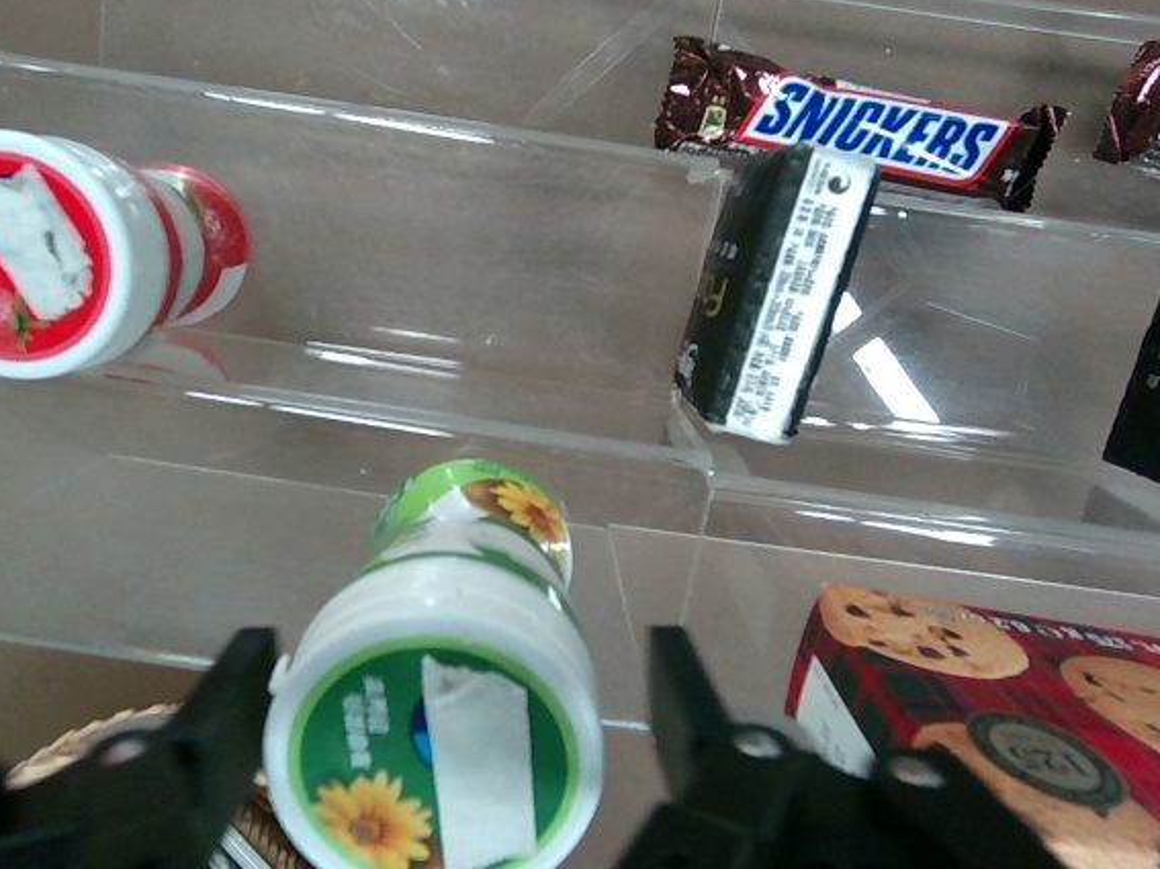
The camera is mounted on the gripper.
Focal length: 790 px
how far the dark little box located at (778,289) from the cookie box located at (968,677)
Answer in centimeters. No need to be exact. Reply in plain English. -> They're about 10 centimeters apart.
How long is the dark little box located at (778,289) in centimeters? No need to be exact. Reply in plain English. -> My estimate is 7 centimeters.
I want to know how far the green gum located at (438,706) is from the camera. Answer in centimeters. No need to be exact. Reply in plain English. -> Its depth is about 12 centimeters.
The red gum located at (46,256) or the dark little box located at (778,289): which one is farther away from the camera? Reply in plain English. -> The dark little box is the farther one.
